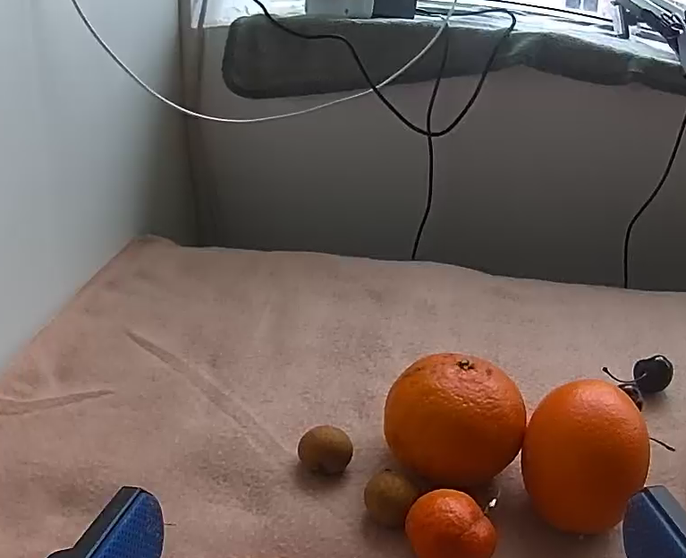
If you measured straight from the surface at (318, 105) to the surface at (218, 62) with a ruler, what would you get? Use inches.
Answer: My estimate is 4.9 inches.
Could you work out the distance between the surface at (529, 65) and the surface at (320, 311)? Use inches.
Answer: Around 12.6 inches.
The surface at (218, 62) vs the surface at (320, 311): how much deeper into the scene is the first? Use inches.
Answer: That's about 5.9 inches.
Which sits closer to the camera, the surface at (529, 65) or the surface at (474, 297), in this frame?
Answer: The surface at (474, 297), it seems.
